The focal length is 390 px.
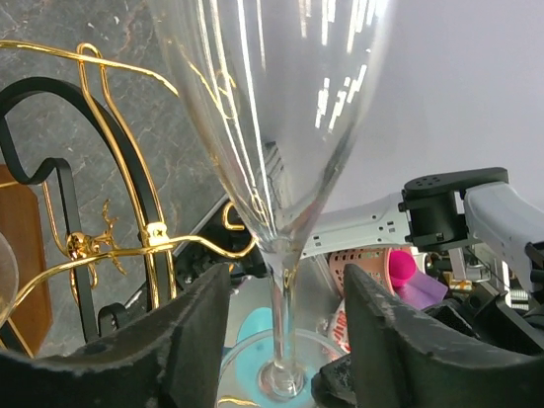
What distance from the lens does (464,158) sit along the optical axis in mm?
723

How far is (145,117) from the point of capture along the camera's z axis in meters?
0.59

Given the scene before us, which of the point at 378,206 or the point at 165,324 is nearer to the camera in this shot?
the point at 165,324

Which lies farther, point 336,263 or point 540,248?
point 336,263

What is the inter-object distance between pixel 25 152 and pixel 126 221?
0.15 metres

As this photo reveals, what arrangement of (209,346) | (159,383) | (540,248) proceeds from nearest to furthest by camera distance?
(159,383), (209,346), (540,248)

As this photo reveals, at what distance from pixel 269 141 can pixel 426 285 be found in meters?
1.03

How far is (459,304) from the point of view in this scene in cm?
20.0

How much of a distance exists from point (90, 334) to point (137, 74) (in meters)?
0.43

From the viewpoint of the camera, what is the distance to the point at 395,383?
71 mm

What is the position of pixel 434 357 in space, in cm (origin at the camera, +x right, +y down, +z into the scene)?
(2.4, 2.2, 5.4)

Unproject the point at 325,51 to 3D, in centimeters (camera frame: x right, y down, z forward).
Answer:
(1.4, -4.1, 10.3)

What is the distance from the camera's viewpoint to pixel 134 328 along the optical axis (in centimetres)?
8.4

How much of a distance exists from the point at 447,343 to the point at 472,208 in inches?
16.04

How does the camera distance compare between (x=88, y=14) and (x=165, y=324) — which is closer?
(x=165, y=324)

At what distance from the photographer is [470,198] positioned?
0.43 metres

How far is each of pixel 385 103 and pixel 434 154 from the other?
0.14 metres

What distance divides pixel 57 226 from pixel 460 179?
48.5 centimetres

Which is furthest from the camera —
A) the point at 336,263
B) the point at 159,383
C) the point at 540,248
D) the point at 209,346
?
the point at 336,263

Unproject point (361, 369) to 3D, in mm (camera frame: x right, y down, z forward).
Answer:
(25, 46, 104)

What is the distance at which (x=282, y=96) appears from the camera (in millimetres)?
106

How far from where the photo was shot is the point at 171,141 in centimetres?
63.0

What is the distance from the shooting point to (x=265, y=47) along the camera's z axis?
3.94 inches
